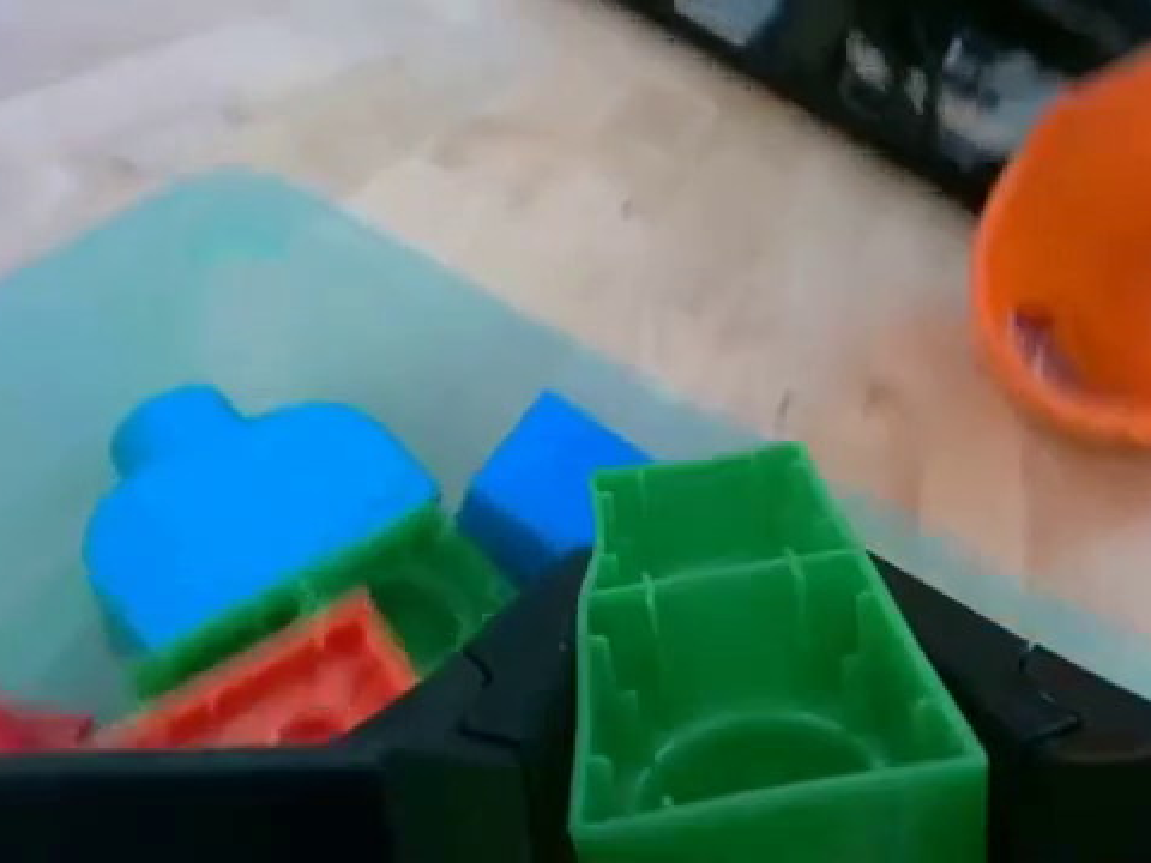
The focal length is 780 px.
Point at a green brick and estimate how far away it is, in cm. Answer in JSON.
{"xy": [782, 751], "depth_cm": 8.1}
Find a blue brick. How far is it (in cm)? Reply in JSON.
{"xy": [526, 514], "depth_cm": 15.4}
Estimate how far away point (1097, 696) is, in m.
0.064
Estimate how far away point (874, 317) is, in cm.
35.6
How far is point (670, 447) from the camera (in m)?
0.257
